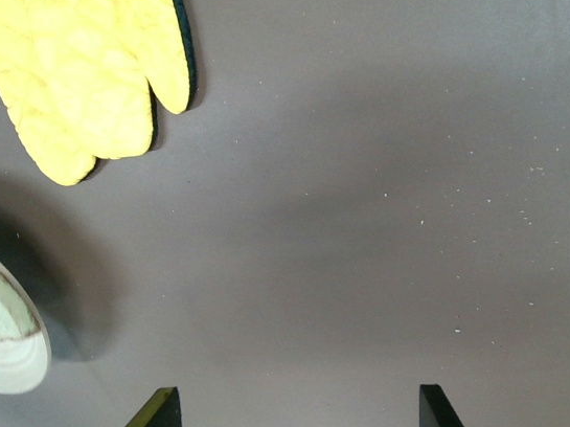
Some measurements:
From the fingertips, the distance to the yellow oven mitts @ <90, 71> comes to 38.9 centimeters.
